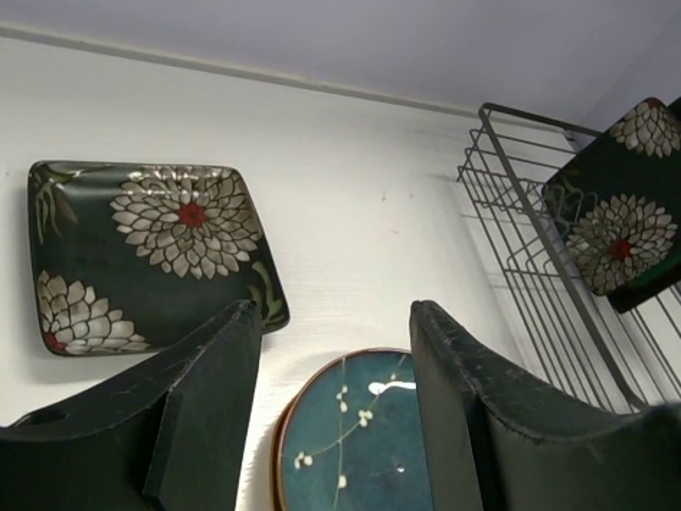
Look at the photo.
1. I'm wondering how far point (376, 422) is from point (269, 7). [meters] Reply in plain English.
The distance is about 0.510 metres.
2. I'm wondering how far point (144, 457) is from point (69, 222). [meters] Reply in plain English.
The distance is about 0.416 metres.
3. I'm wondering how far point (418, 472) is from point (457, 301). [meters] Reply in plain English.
The distance is about 0.213 metres.
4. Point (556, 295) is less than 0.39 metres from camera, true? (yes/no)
No
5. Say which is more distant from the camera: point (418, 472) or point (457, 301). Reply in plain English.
That would be point (457, 301).
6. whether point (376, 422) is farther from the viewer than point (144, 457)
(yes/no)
Yes
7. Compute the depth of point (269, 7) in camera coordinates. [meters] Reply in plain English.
Maybe 0.687 metres.
